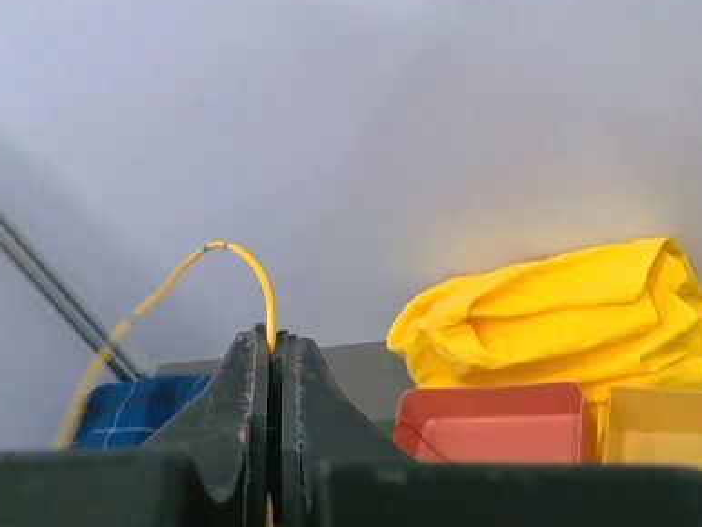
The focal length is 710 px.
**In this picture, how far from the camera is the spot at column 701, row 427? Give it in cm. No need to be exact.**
66

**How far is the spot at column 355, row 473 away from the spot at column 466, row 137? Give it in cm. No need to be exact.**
68

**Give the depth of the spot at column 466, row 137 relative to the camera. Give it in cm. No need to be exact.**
70

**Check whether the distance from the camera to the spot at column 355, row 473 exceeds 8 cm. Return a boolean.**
False

